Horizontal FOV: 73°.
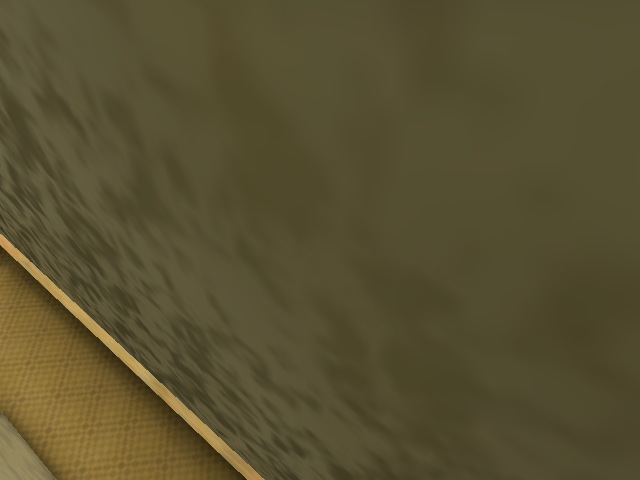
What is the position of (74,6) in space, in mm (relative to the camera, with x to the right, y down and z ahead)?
(-80, -76, 139)

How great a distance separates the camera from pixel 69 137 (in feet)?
0.70

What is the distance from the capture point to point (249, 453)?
1.347ft

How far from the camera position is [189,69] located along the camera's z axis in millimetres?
121

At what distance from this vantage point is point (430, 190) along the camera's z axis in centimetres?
9.3

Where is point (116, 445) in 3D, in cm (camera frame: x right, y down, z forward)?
(-25.8, 26.0, 54.4)

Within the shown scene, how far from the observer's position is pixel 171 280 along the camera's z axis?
24.6cm

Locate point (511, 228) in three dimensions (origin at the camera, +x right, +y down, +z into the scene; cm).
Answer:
(3.8, -0.2, 8.5)

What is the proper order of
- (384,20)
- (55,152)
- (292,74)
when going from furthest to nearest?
(55,152) > (292,74) > (384,20)

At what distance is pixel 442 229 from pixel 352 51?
4.3 centimetres

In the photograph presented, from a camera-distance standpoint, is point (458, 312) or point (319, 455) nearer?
point (458, 312)

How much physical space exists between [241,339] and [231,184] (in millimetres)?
113

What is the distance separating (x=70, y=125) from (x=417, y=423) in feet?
0.66

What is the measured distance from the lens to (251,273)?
17.3cm

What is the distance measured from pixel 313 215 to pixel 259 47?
4.7 cm

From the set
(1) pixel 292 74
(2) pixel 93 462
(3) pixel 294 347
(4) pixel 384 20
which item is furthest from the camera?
(2) pixel 93 462

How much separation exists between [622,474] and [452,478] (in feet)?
0.24

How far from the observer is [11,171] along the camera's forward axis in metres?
0.34

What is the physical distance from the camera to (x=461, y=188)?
0.287 ft

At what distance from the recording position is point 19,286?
2.265 feet

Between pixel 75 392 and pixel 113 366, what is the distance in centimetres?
5.5

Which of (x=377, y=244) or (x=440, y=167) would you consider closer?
(x=440, y=167)

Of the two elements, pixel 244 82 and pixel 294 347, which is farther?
pixel 294 347
